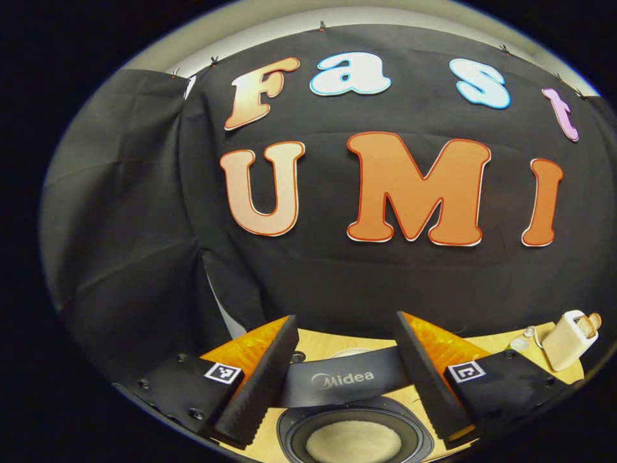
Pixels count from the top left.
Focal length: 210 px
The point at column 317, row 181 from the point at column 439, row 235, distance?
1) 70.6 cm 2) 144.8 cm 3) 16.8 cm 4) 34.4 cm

4) 34.4 cm

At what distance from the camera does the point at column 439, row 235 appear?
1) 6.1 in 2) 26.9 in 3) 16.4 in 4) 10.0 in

3) 16.4 in

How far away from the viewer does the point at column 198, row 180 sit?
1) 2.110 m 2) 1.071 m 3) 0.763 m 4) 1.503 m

3) 0.763 m

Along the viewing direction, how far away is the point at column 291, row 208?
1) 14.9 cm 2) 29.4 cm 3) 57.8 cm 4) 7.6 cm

3) 57.8 cm

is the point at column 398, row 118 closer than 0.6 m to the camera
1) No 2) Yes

2) Yes

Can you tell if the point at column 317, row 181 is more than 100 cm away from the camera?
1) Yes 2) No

2) No

